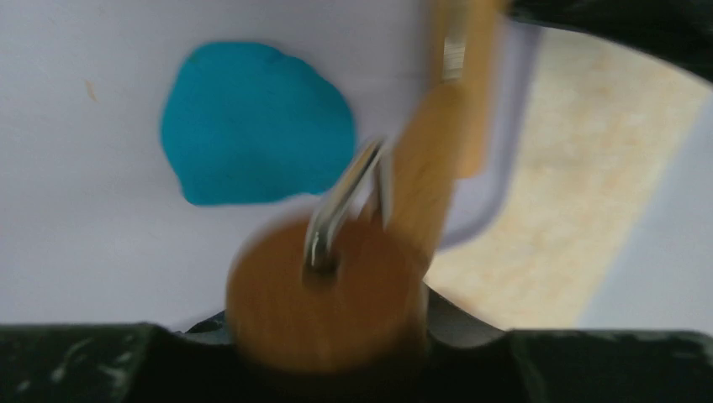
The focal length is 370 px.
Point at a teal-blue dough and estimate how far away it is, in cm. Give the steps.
Position in the image: (258, 140)
Edges: (161, 126), (351, 117)
Span in the image = sqrt((351 - 161)^2 + (126 - 117)^2) = 190 px
True span: about 8.5 cm
Distance = focal length * true span / span in the image = 370 * 8.5 / 190 = 16.6 cm
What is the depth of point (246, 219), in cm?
18.7
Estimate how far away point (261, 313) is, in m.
0.07
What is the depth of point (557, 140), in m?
0.27
